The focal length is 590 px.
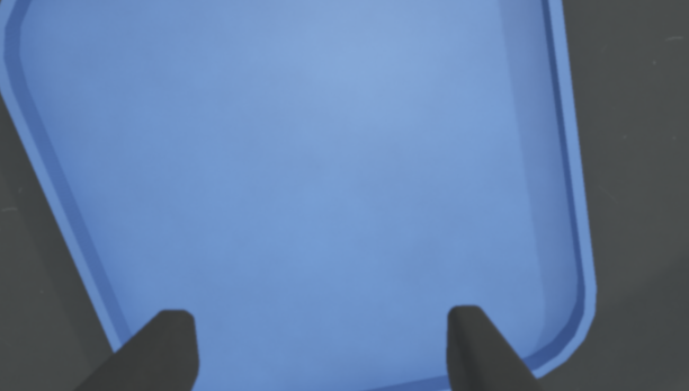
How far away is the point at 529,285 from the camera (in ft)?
1.03

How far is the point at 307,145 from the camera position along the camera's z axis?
11.59 inches

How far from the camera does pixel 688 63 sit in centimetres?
27.4

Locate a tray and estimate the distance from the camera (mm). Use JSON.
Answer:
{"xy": [309, 148], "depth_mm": 295}

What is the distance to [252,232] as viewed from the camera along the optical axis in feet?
1.02

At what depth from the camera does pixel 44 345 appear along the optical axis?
0.34m

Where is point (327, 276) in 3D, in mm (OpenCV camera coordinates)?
(-9, 43, 319)

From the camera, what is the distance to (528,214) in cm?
30.1

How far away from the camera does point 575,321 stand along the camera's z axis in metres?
0.31

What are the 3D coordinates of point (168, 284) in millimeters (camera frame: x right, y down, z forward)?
(-94, 48, 325)

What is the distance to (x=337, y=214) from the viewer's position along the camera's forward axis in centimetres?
30.6

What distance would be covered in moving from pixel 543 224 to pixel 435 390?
109 mm
